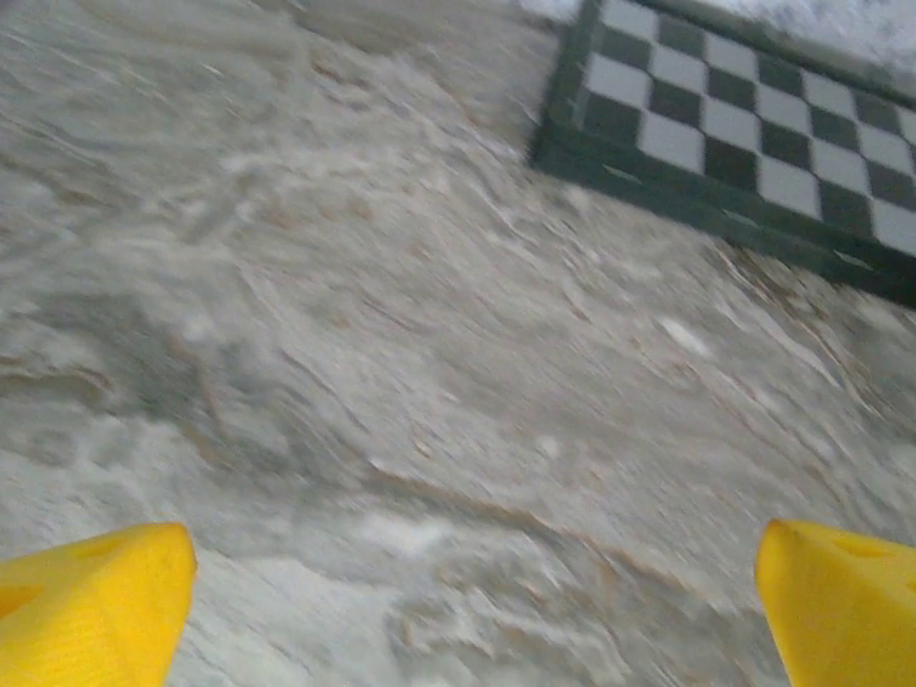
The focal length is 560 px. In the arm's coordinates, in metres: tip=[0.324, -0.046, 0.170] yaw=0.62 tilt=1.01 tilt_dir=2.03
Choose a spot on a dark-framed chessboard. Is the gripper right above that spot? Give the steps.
Dark-framed chessboard: at (777, 153)
Spot straight below the gripper: (381, 629)
Gap right in the image ≈ 0.229 m
Gap up in the image ≈ 0.276 m
Image right, in the arm's axes = (cos(yaw), sin(yaw)) = (cos(0.62), sin(0.62)) = (0.814, 0.581)
Image up, in the arm's axes = (-sin(yaw), cos(yaw)) = (-0.581, 0.814)
Move = gap right * image right + gap up * image up = 0.229 * (0.814, 0.581) + 0.276 * (-0.581, 0.814) = (0.026, 0.358) m
Target = tip + move = (0.324, -0.046) + (0.026, 0.358) = (0.350, 0.312) m
Length of the move = sqrt(0.026^2 + 0.358^2) = 0.359 m
Lined up (within 0.02 m)? 0.359 >= 0.02, so no
